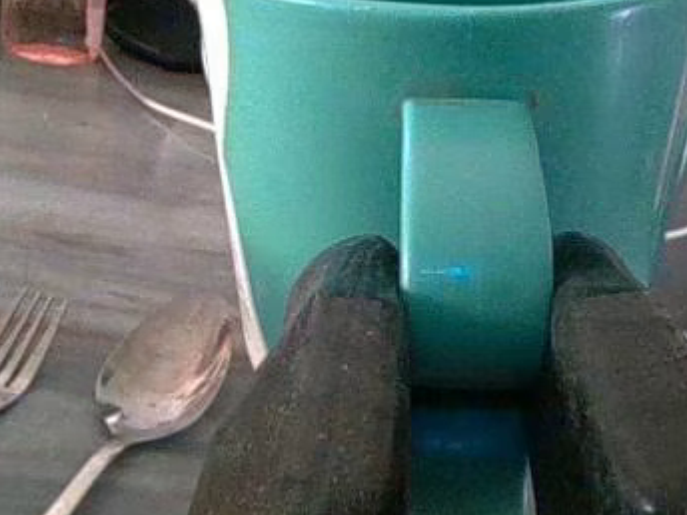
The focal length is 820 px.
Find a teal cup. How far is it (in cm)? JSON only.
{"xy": [452, 78], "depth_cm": 9.5}
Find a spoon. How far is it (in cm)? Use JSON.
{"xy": [160, 382], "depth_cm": 28.0}
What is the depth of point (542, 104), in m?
0.098
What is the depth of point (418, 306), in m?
0.078
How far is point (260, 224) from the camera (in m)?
0.124
